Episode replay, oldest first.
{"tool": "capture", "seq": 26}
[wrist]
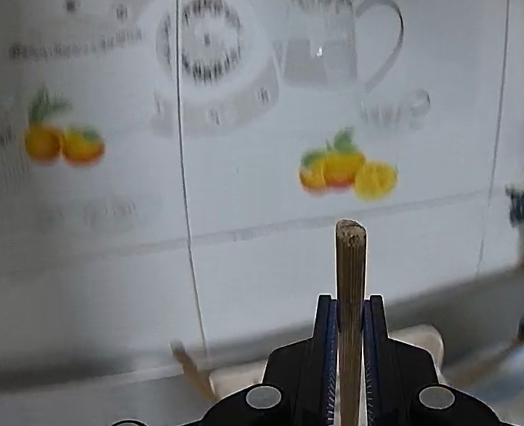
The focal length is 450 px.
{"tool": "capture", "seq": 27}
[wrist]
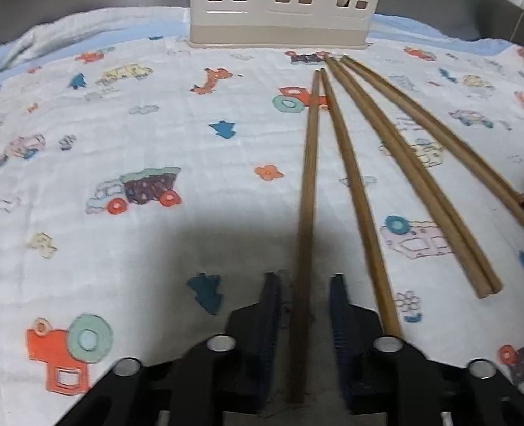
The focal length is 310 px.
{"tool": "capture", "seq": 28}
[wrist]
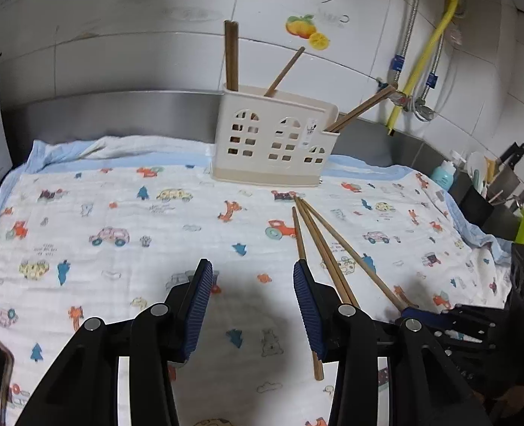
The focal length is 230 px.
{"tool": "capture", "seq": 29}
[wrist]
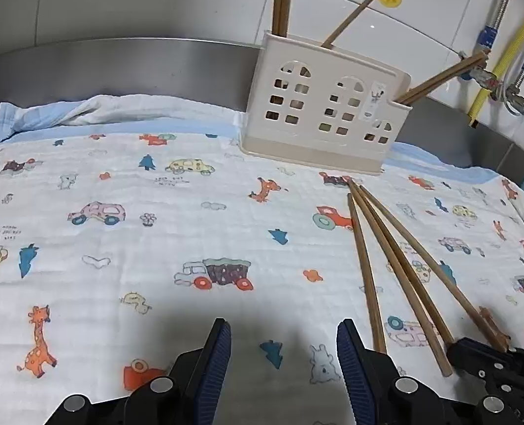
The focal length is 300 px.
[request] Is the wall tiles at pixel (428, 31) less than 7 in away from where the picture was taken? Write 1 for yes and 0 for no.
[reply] 0
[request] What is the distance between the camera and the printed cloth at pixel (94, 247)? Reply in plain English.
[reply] I'd estimate 7.9 in.
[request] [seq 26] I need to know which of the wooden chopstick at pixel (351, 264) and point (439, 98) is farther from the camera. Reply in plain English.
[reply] point (439, 98)
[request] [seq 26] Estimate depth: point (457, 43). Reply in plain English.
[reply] Roughly 15.0 in.
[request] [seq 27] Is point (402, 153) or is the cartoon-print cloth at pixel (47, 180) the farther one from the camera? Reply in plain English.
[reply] Point (402, 153), it's more distant.
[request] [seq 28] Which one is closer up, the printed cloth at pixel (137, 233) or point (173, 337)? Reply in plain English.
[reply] point (173, 337)
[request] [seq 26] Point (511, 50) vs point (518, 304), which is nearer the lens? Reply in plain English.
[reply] Point (511, 50) is closer.
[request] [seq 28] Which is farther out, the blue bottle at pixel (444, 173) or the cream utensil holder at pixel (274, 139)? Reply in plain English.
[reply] The blue bottle sits farther back.
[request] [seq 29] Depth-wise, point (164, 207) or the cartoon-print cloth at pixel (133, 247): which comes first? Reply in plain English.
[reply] The cartoon-print cloth at pixel (133, 247) is in front.
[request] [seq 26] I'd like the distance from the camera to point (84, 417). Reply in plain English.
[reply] The depth is 14.7 in.
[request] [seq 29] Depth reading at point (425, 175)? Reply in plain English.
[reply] Roughly 17.6 in from the viewpoint.
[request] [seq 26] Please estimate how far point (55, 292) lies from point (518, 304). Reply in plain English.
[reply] approx 21.2 in
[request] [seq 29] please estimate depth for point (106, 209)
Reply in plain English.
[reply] Its depth is about 9.3 in.
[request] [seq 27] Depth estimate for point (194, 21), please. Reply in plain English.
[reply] The depth is 9.9 in.
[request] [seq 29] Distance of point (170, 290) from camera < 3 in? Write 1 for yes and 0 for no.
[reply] 0
